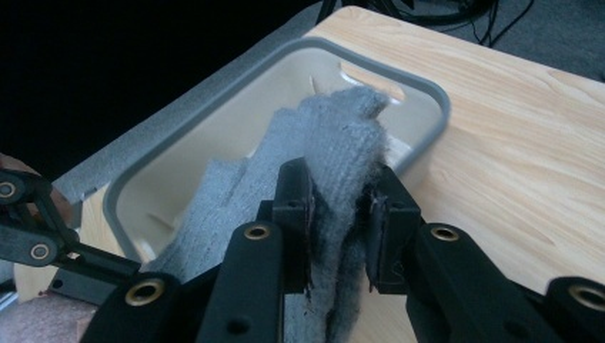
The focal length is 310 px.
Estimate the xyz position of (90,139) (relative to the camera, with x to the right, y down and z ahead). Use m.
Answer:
(-0.619, -0.093, 0.902)

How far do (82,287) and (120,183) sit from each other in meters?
0.202

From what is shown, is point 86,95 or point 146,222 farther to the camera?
point 86,95

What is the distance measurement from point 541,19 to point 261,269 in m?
1.672

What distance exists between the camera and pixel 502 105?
331 mm

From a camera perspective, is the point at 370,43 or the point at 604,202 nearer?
the point at 604,202

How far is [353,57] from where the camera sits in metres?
0.302

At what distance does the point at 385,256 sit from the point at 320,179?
2.8cm

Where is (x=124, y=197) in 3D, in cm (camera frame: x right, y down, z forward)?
(-16.5, 2.5, 28.7)

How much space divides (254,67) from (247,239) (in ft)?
0.953

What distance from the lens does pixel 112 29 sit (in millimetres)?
803

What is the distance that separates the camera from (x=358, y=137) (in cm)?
8.8

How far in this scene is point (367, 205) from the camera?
8.7 cm

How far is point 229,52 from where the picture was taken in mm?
1089

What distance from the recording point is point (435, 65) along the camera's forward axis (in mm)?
388

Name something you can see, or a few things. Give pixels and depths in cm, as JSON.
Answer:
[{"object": "light wood-grain table", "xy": [514, 165], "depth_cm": 29.0}, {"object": "tray", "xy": [428, 89], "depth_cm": 25.3}]

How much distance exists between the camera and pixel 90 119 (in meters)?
0.874

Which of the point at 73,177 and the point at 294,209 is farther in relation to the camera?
the point at 73,177
